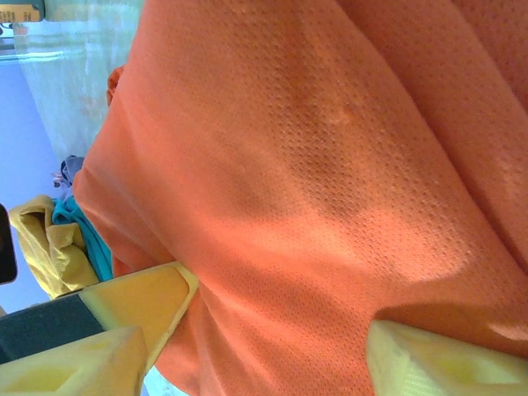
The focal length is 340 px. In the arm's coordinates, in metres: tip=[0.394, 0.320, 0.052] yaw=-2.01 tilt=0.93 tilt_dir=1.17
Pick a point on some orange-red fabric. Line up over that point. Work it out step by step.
Orange-red fabric: pixel (321, 150)
Where the gripper would land: (310, 306)
Error right in the image: about 0.002 m
Error up in the image: about 0.050 m
Image right, in the arm's axes = (cos(yaw), sin(yaw)) = (cos(-2.01), sin(-2.01)) = (-0.425, -0.905)
Image up, in the arm's axes = (-sin(yaw), cos(yaw)) = (0.905, -0.425)
Move = error right * image right + error up * image up = 0.002 * (-0.425, -0.905) + 0.050 * (0.905, -0.425) = (0.044, -0.023) m
Goal = tip + move = (0.394, 0.320) + (0.044, -0.023) = (0.438, 0.297) m
Distance to move = sqrt(0.044^2 + (-0.023)^2) = 0.050 m
Lined up before moving (within 0.02 m)? 0.050 >= 0.02, so no
